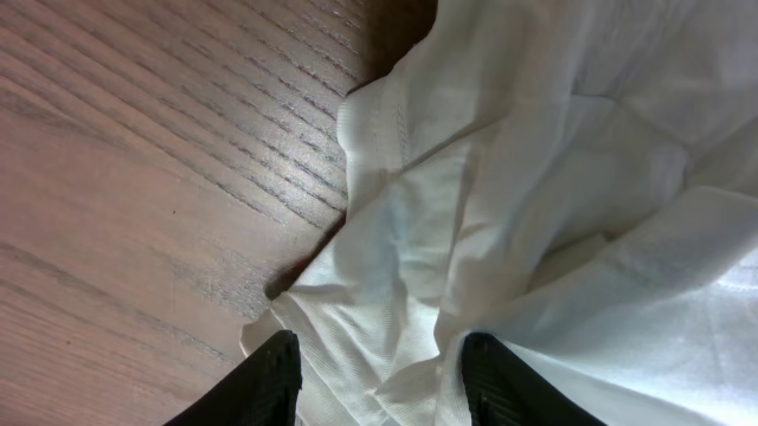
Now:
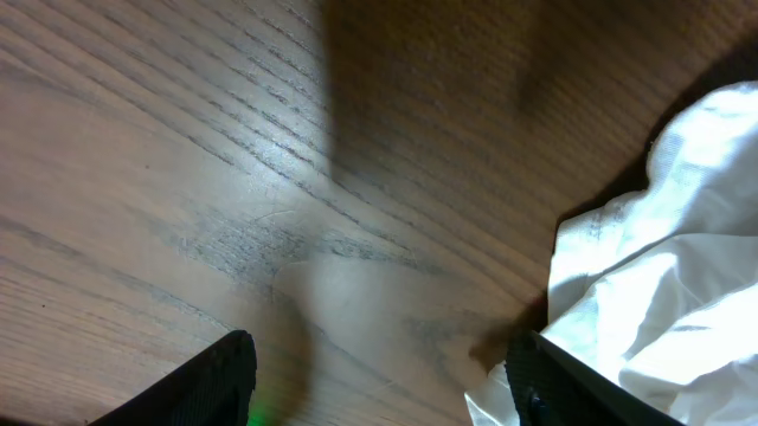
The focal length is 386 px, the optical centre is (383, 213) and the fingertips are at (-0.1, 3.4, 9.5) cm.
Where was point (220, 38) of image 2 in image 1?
[253, 85]
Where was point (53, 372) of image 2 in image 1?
[75, 405]
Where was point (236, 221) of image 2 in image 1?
[262, 269]
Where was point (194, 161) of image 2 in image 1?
[222, 208]
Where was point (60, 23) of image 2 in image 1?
[94, 69]
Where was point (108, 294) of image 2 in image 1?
[132, 334]
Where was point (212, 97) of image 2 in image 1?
[243, 144]
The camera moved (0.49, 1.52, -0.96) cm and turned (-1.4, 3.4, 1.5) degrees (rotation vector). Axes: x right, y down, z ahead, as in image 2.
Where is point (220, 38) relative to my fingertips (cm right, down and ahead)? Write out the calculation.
In image 1: (253, 85)
Lens distortion: small
Without the rotation = (253, 85) rotated by (1.4, -3.4, -1.5) degrees = (222, 75)
Disparity in y = 75 − 38 = 37 px
Pixels from centre = 75 − 213 = -138 px
Depth = (focal length × move down − pixels from centre × move ahead) ÷ disparity = (386 × 1.52 − (-138) × (-0.96)) ÷ 37 = (586.72 − 132.48) ÷ 37 = 454.24 ÷ 37 = 12.3 cm
Right of the camera = (x − centre x) × depth ÷ focal length = (220 − 383) × 12.3 ÷ 386 = -5.2 cm
Down from the camera = (y − centre y) × depth ÷ focal length = (38 − 213) × 12.3 ÷ 386 = -5.6 cm
Offset = (right, down, depth) − fingertips = (-5.2, -5.6, 12.3) − (-0.1, 3.4, 9.5) = (-5.1, -9.0, 2.8) cm
Would the fingertips close on that exact spot? no
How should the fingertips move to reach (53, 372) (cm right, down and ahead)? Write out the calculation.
In image 1: (75, 405)
Lens distortion: small
Without the rotation = (75, 405) rotated by (1.4, -3.4, -1.5) degrees = (45, 411)
Disparity in y = 411 − 372 = 39 px
Pixels from centre = 411 − 213 = 198 px
Depth = (focal length × move down − pixels from centre × move ahead) ÷ disparity = (386 × 1.52 − 198 × (-0.96)) ÷ 39 = (586.72 − (-190.08)) ÷ 39 = 776.8 ÷ 39 = 19.9 cm
Right of the camera ≈ -17.2 cm
Down from the camera ≈ 8.3 cm
Offset = (right, down, depth) − fingertips = (-17.2, 8.3, 19.9) − (-0.1, 3.4, 9.5) = (-17.1, 4.9, 10.4) cm
Would the fingertips close on that exact spot? no
